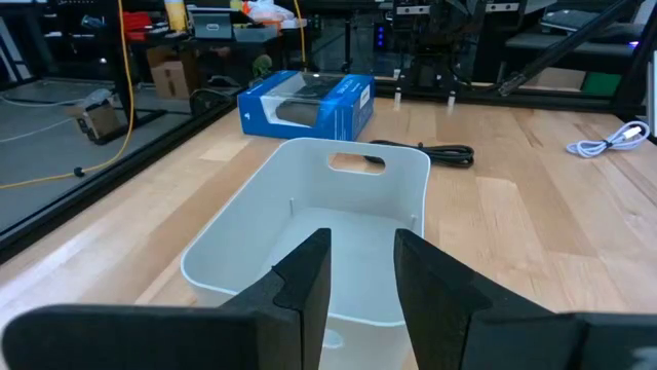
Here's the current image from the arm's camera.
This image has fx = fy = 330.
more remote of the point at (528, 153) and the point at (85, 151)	The point at (85, 151).
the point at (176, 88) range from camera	314.7 cm.
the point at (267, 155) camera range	49.2 cm.
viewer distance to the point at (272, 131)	53.9 cm.
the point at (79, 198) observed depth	37.8 cm.
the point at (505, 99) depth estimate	67.4 cm.
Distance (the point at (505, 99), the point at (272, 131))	47.9 cm.
